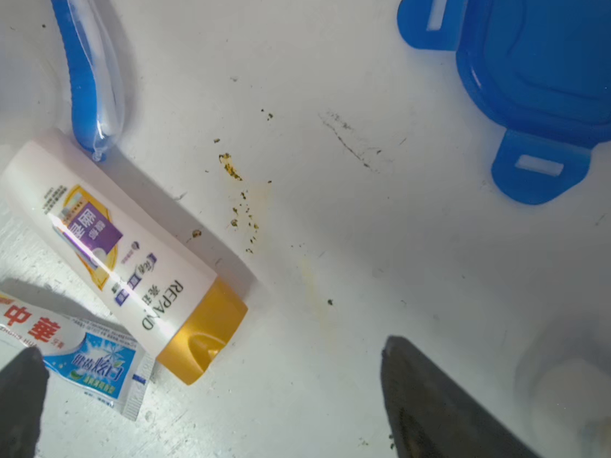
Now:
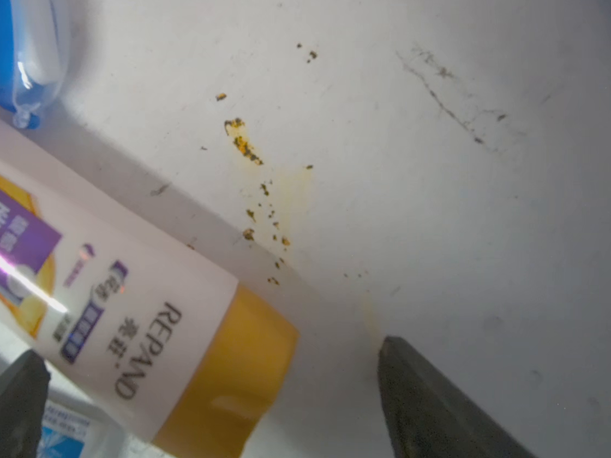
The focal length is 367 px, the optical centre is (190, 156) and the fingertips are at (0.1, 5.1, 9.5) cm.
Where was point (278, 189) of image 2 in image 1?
[251, 195]
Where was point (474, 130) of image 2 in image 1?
[363, 159]
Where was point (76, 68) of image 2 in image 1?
[128, 124]
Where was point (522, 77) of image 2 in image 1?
[389, 128]
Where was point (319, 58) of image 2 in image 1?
[274, 118]
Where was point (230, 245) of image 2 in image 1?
[223, 229]
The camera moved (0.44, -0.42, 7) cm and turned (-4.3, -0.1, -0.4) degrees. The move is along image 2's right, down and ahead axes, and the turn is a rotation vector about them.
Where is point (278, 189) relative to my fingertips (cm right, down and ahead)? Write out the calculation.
In image 1: (251, 195)
Lens distortion: small
Without the rotation = (251, 195) rotated by (4.3, 0.1, 0.4) degrees = (251, 168)
Disparity in x = 251 − 278 = -27 px
Pixels from centre = 251 − 190 = 61 px
Depth = (focal length × move right − pixels from centre × move ahead) / disparity = (367 × 0.44 − 61 × 7) / (-27) = (161.48 − 427) / (-27) = -265.52 / (-27) = 9.8 cm
Right of the camera = (x − centre x) × depth / focal length = (278 − 190) × 9.8 / 367 = 2.3 cm
Down from the camera = (y − centre y) × depth / focal length = (189 − 156) × 9.8 / 367 = 0.9 cm
Offset = (right, down, depth) − fingertips = (2.3, 0.9, 9.8) − (0.1, 5.1, 9.5) = (2.2, -4.2, 0.3) cm
Between the fingers? no
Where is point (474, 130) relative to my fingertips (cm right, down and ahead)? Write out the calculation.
In image 1: (363, 159)
Lens distortion: small
Without the rotation = (363, 159) rotated by (4.3, 0.1, 0.4) degrees = (364, 133)
Disparity in x = 364 − 474 = -110 px
Pixels from centre = 364 − 190 = 174 px
Depth = (focal length × move right − pixels from centre × move ahead) / disparity = (367 × 0.44 − 174 × 7) / (-110) = (161.48 − 1218) / (-110) = -1056.52 / (-110) = 9.6 cm
Right of the camera = (x − centre x) × depth / focal length = (474 − 190) × 9.6 / 367 = 7.4 cm
Down from the camera = (y − centre y) × depth / focal length = (130 − 156) × 9.6 / 367 = -0.7 cm
Offset = (right, down, depth) − fingertips = (7.4, -0.7, 9.6) − (0.1, 5.1, 9.5) = (7.3, -5.8, 0.1) cm
Between the fingers? no
